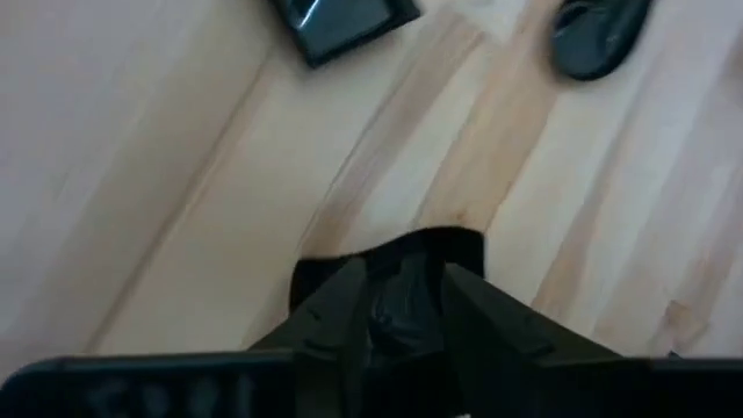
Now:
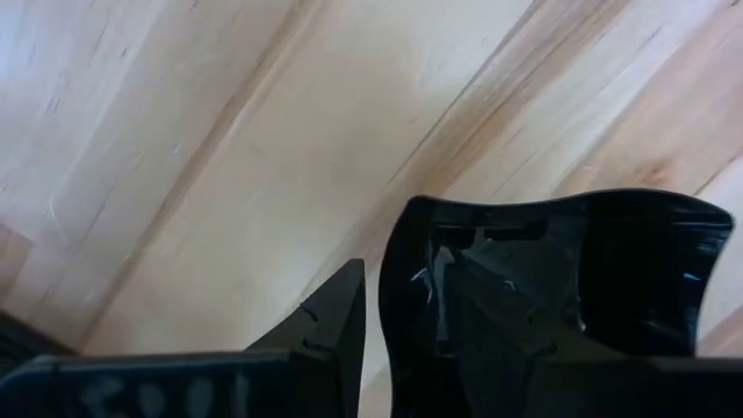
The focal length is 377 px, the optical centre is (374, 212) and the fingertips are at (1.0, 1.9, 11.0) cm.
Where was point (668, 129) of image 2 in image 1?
[459, 191]
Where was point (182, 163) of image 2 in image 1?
[137, 258]
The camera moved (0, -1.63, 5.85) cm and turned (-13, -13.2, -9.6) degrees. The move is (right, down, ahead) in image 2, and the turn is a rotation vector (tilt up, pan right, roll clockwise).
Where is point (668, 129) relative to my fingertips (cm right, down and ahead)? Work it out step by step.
In image 1: (459, 191)
Lens distortion: small
With the camera's turn undone = (459, 191) rotated by (13, 13.2, 9.6) degrees = (573, 121)
Parallax in x = 573 − 668 = -95 px
Pixels from centre = 573 − 374 = 199 px
Depth = (focal length × move right − pixels from centre × move ahead) ÷ parallax = (377 × 0 − 199 × 5.85) ÷ (-95) = (0 − 1164.15) ÷ (-95) = -1164.15 ÷ (-95) = 12.3 cm
Right of the camera = (x − centre x) × depth ÷ focal length = (668 − 374) × 12.3 ÷ 377 = 9.6 cm
Down from the camera = (y − centre y) × depth ÷ focal length = (129 − 212) × 12.3 ÷ 377 = -2.7 cm
From the fingertips = (right, down, depth) − fingertips = (9.6, -2.7, 12.3) − (1.0, 1.9, 11.0) = (8.6, -4.6, 1.3) cm
Between the fingers? no
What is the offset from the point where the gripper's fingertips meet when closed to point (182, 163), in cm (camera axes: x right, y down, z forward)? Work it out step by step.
In image 1: (137, 258)
Lens distortion: small
With the camera's turn undone = (137, 258) rotated by (13, 13.2, 9.6) degrees = (246, 142)
Parallax in x = 246 − 182 = 64 px
Pixels from centre = 246 − 374 = -128 px
Depth = (focal length × move right − pixels from centre × move ahead) ÷ parallax = (377 × 0 − (-128) × 5.85) ÷ 64 = (0 − (-748.8)) ÷ 64 = 748.8 ÷ 64 = 11.7 cm
Right of the camera = (x − centre x) × depth ÷ focal length = (182 − 374) × 11.7 ÷ 377 = -6.0 cm
Down from the camera = (y − centre y) × depth ÷ focal length = (163 − 212) × 11.7 ÷ 377 = -1.5 cm
From the fingertips = (right, down, depth) − fingertips = (-6.0, -1.5, 11.7) − (1.0, 1.9, 11.0) = (-7.0, -3.4, 0.7) cm
Between the fingers? no
